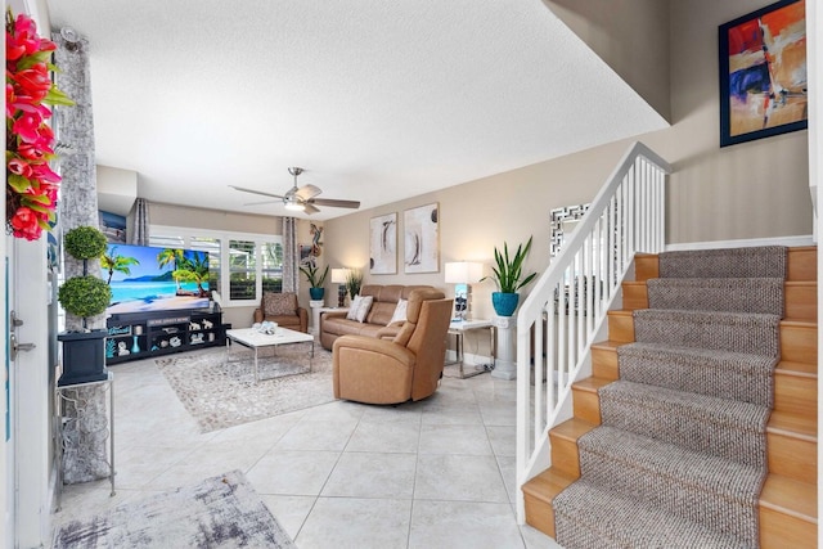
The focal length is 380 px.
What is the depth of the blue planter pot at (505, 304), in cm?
414.6
